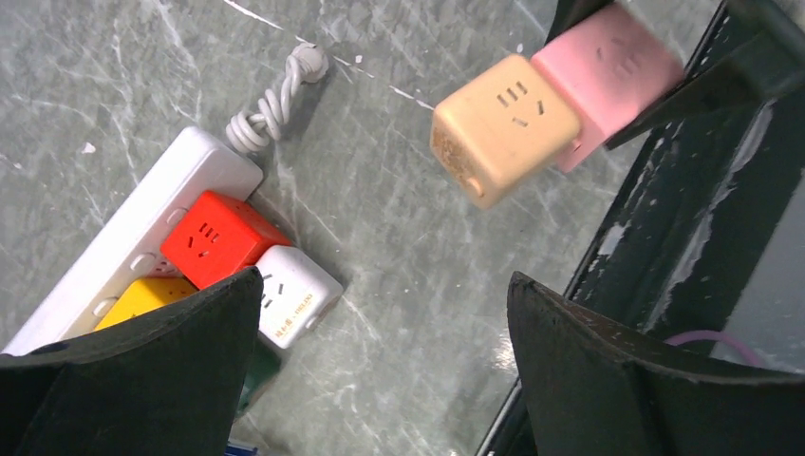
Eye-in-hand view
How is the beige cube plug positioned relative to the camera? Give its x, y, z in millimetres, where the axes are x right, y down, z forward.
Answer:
(53, -54, 206)
